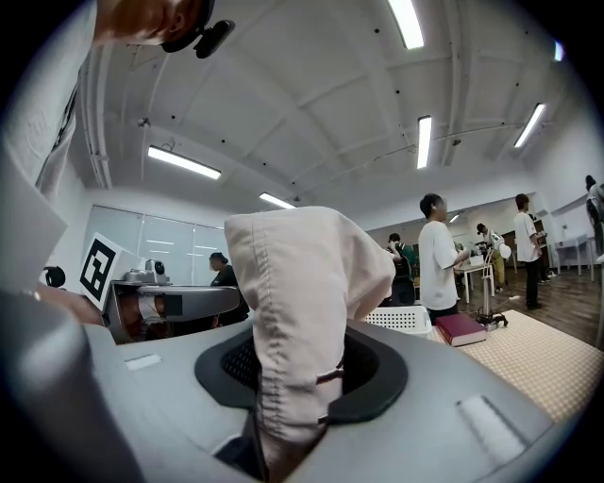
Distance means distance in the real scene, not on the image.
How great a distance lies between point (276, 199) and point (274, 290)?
3.185 m

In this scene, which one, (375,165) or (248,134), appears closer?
(248,134)

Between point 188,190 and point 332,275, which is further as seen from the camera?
point 188,190

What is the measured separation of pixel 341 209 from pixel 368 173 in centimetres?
132.7

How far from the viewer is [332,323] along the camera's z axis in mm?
71

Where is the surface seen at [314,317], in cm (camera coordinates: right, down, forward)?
(0.7, 3.9, 7.0)

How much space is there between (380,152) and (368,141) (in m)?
0.552

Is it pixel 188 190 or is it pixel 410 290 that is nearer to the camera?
pixel 410 290

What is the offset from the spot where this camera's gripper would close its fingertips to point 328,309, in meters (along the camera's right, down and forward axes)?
(0.021, -0.017, -0.035)

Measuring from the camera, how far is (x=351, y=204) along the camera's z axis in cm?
402.5

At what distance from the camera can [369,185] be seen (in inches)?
146.08

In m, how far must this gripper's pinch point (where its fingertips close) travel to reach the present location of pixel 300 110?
2.860

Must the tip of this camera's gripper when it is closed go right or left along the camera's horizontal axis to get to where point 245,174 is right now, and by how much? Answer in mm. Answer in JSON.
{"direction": "left", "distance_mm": 1329}

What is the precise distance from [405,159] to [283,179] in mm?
3190

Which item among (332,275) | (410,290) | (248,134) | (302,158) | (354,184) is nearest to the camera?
(332,275)

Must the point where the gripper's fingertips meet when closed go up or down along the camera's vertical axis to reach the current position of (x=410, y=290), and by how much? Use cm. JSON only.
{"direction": "down", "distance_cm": 58.0}

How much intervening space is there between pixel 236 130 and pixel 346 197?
3349mm

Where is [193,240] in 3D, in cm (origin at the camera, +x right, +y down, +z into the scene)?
(-223.9, -4.7, 255.6)

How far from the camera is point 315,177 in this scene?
12.132 feet

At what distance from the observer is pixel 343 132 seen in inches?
92.13

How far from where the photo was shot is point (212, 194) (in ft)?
10.008

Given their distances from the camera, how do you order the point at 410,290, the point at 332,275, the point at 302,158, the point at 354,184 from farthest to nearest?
the point at 354,184, the point at 302,158, the point at 410,290, the point at 332,275

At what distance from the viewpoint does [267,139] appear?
7.813ft

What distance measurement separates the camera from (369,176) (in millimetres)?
3700

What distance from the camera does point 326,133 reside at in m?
2.369

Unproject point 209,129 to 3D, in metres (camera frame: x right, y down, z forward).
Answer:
(-1.642, -2.016, 1.894)

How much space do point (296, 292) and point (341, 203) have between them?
14.765ft
